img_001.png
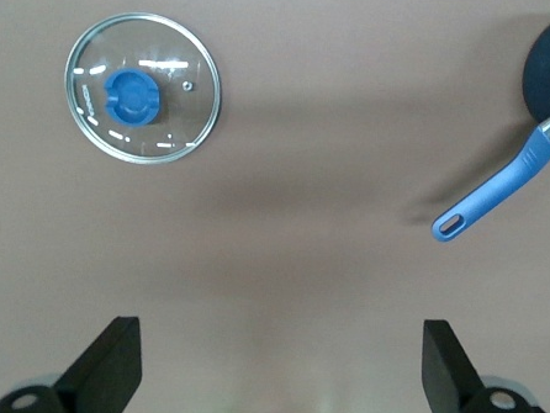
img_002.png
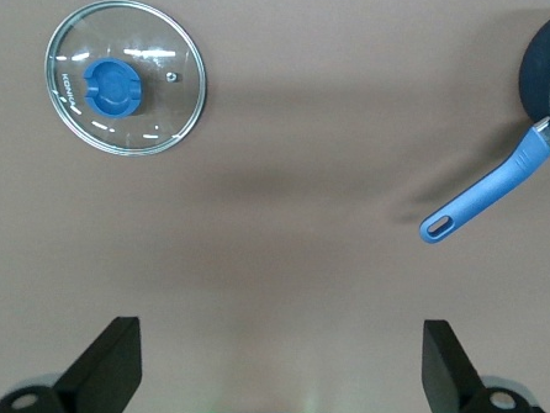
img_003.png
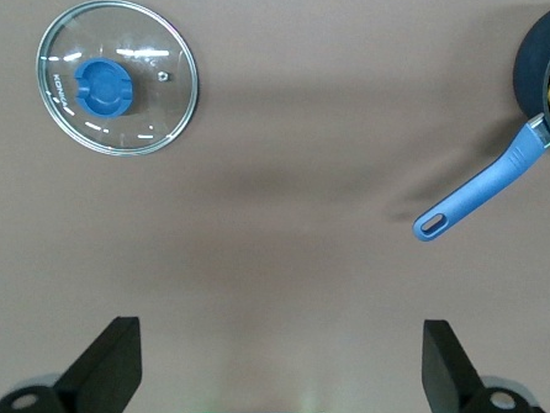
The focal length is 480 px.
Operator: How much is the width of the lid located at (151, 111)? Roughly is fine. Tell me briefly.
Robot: About 17 centimeters across.
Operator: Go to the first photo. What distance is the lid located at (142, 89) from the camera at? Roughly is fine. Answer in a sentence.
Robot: The camera is 49 centimeters from the lid located at (142, 89).
